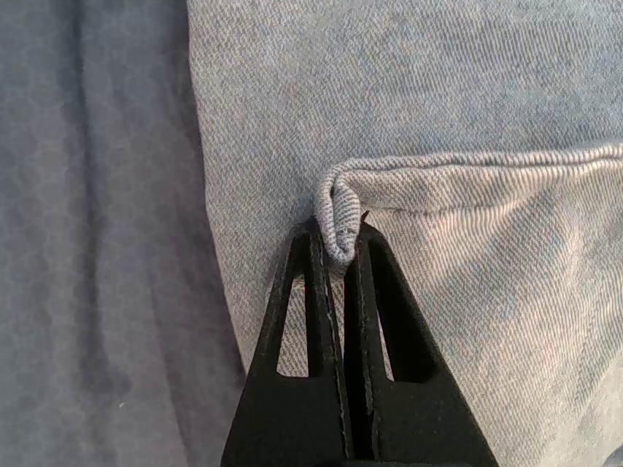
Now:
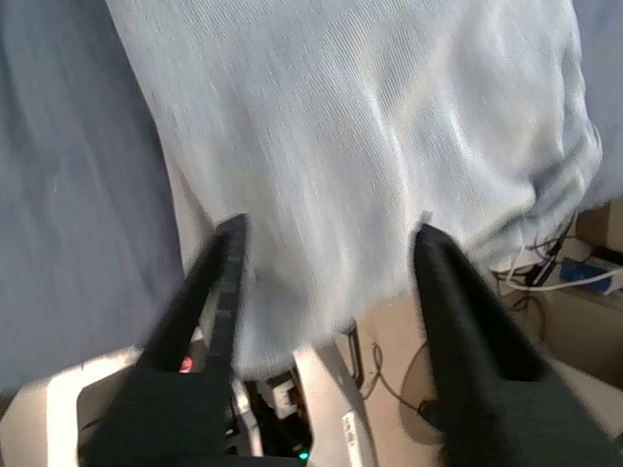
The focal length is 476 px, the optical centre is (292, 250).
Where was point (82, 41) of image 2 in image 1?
[180, 268]
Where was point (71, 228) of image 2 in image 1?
[129, 451]
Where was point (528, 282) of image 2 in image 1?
hidden
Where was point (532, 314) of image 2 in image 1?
hidden
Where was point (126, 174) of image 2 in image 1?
[199, 395]
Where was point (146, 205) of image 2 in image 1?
[215, 423]
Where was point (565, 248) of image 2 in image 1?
hidden
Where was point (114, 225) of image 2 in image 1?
[176, 446]
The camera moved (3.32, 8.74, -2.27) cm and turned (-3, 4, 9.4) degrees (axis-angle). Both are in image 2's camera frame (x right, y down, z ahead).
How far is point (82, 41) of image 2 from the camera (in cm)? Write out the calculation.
Same point in image 1: (180, 268)
Lens distortion: small
Without the rotation = (180, 268) rotated by (3, -4, -9.4) degrees = (147, 264)
Parallax in y = 264 - 41 = 223 px
Pixels from centre = 264 - 250 = 14 px
Depth = (focal length · move down - pixels from centre · move ahead) / parallax = (476 · 8.74 - 14 · (-2.27)) / 223 = (4160.24 - (-31.78)) / 223 = 4192.02 / 223 = 18.8 cm
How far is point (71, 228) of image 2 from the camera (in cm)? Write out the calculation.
Same point in image 1: (129, 451)
Lens distortion: small
Without the rotation = (129, 451) rotated by (3, -4, -9.4) degrees = (129, 453)
Parallax in y = 453 - 228 = 225 px
Pixels from centre = 453 - 250 = 203 px
Depth = (focal length · move down - pixels from centre · move ahead) / parallax = (476 · 8.74 - 203 · (-2.27)) / 225 = (4160.24 - (-460.81)) / 225 = 4621.05 / 225 = 20.5 cm
